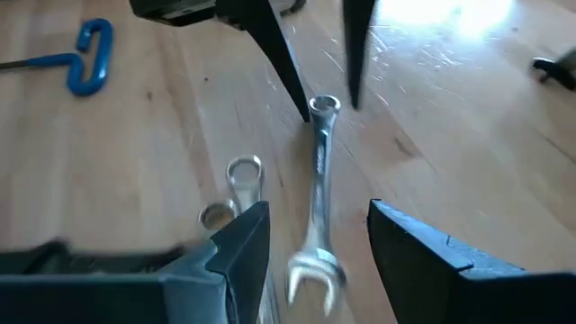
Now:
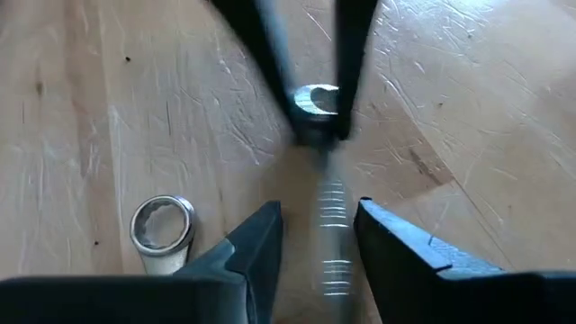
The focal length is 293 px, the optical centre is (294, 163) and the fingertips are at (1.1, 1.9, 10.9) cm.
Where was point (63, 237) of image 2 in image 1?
[181, 180]
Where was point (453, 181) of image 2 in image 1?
[422, 157]
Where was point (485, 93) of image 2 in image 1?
[446, 107]
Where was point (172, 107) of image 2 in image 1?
[239, 108]
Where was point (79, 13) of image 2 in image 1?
[168, 49]
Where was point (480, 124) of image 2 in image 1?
[442, 125]
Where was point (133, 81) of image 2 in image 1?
[212, 92]
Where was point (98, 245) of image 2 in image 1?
[201, 186]
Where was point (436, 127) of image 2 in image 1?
[412, 126]
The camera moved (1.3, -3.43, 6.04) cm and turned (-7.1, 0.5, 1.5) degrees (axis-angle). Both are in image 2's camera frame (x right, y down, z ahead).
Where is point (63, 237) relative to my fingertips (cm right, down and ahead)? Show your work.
In image 1: (181, 180)
Lens distortion: small
Corrected for the turn = (181, 180) rotated by (7.1, -0.5, -1.5) degrees = (178, 147)
Shift in x = 178 - 63 = 115 px
Pixels from centre = 178 - 294 = -116 px
Depth = (focal length * move right - pixels from centre * move ahead) / shift = (293 * 1.3 - (-116) * 6.04) / 115 = (380.9 - (-700.64)) / 115 = 1081.54 / 115 = 9.4 cm
Right of the camera = (x - centre x) * depth / focal length = (63 - 294) * 9.4 / 293 = -7.4 cm
Down from the camera = (y - centre y) * depth / focal length = (237 - 163) * 9.4 / 293 = 2.4 cm
Offset = (right, down, depth) - fingertips = (-7.4, 2.4, 9.4) - (1.1, 1.9, 10.9) = (-8.5, 0.5, -1.5) cm
Would closing now pinch that exact spot? no
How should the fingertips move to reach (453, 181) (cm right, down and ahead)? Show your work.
In image 1: (422, 157)
Lens distortion: small
Corrected for the turn = (422, 157) rotated by (7.1, -0.5, -1.5) degrees = (420, 117)
Shift in y = 117 - 181 = -64 px
Pixels from centre = 117 - 163 = -46 px
Depth = (focal length * move down - pixels from centre * move ahead) / shift = (293 * (-3.43) - (-46) * 6.04) / (-64) = (-1004.99 - (-277.84)) / (-64) = -727.15 / (-64) = 11.4 cm
Right of the camera = (x - centre x) * depth / focal length = (453 - 294) * 11.4 / 293 = 6.2 cm
Down from the camera = (y - centre y) * depth / focal length = (181 - 163) * 11.4 / 293 = 0.7 cm
Offset = (right, down, depth) - fingertips = (6.2, 0.7, 11.4) - (1.1, 1.9, 10.9) = (5.1, -1.2, 0.5) cm
Would closing now pinch that exact spot? no
